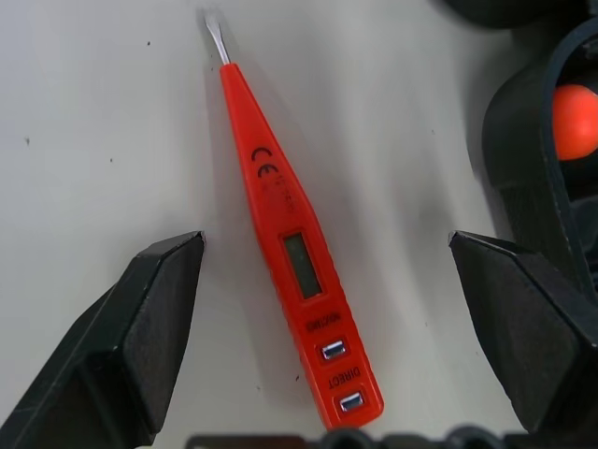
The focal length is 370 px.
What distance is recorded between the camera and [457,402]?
4.53 inches

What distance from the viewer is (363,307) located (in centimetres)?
11.1

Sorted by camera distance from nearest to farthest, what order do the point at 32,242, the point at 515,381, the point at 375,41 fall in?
the point at 515,381 < the point at 32,242 < the point at 375,41

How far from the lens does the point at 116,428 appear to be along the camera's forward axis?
0.202 feet

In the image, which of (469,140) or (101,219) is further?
(469,140)

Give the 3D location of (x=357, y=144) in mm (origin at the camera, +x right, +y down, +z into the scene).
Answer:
(18, -25, 113)

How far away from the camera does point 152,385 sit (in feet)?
0.22

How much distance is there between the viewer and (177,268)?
81mm

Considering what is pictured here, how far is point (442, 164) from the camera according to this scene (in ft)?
0.39

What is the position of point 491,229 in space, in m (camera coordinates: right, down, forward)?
(0.063, 0.002, 0.120)

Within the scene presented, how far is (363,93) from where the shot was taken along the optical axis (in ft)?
0.38

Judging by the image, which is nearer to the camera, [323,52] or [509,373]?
[509,373]

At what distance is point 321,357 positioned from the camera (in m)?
0.10

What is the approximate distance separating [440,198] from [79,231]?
0.347 feet

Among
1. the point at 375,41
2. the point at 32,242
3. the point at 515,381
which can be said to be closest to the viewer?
the point at 515,381

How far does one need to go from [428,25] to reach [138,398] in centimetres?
13.0

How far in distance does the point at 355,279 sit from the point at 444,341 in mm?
36

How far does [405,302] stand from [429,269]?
13 mm

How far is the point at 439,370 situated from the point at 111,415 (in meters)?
0.09

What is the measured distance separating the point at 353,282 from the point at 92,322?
71 millimetres

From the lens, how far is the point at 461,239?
3.77 inches

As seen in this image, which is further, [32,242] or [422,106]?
[422,106]

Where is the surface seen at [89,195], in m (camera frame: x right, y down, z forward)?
(-0.057, -0.008, 0.099)
